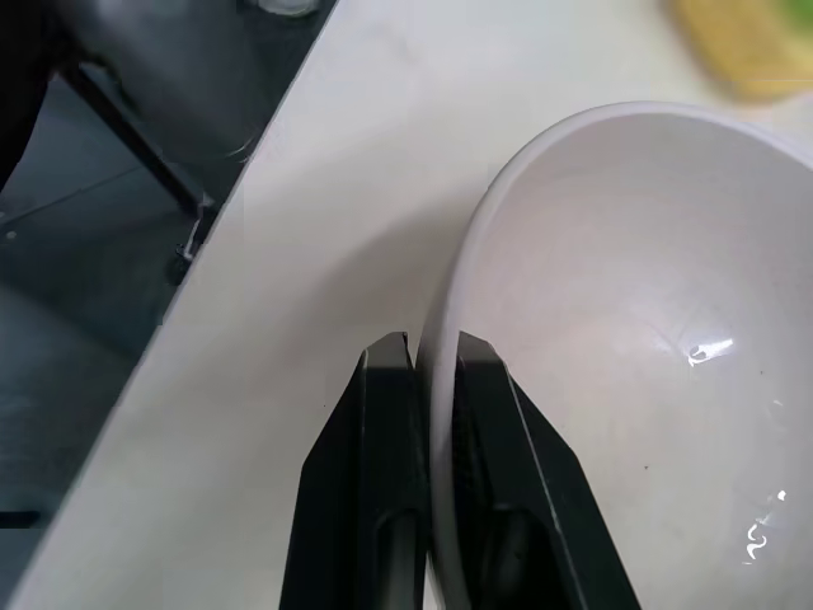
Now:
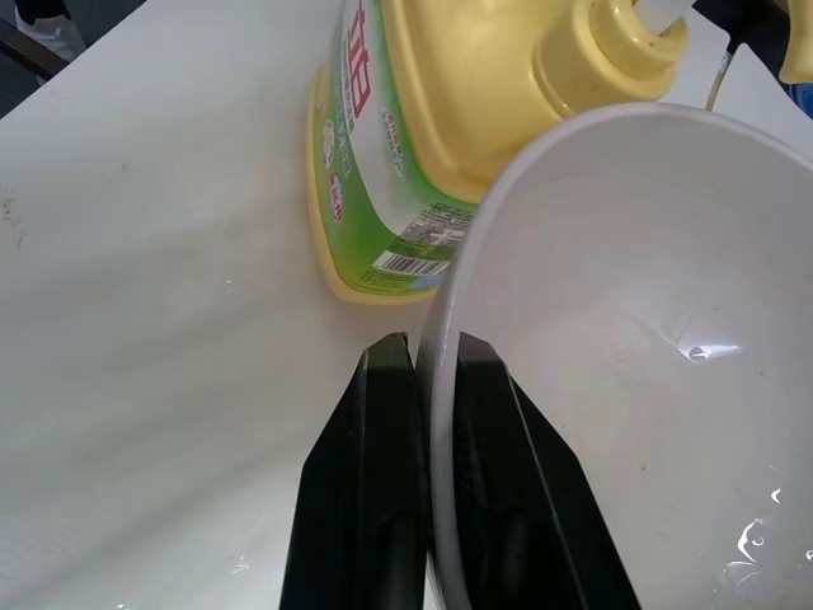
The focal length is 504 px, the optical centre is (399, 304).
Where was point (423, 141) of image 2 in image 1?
out of view
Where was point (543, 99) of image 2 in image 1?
out of view
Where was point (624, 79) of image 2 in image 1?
out of view
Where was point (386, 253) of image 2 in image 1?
out of view
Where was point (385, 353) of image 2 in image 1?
on the gripper
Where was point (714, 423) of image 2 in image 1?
out of view
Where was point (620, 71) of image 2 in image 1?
out of view
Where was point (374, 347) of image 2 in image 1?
on the gripper
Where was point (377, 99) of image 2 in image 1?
out of view
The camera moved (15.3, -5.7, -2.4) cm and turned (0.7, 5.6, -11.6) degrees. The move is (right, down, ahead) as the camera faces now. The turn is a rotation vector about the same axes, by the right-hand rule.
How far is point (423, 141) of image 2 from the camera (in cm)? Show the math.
Match in image 1: out of view, so can't triangulate
Depth by eye: about 14.8 cm
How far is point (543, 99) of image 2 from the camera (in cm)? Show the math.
Match in image 1: out of view, so can't triangulate
Depth by eye: about 12.6 cm
